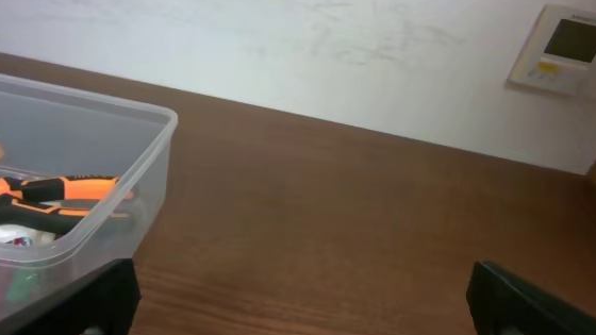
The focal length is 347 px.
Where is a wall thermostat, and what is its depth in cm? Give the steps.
Location: (572, 50)
Endpoints: (558, 91), (576, 10)
Size in pixels = sqrt((576 - 558)**2 + (91 - 10)**2) = 83 px
True size ~ 12.5 cm
Depth = focal length * true size / size in pixels = 347 * 12.5 / 83 = 52.3 cm
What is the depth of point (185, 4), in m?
0.557
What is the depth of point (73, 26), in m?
0.579
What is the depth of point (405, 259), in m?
0.360
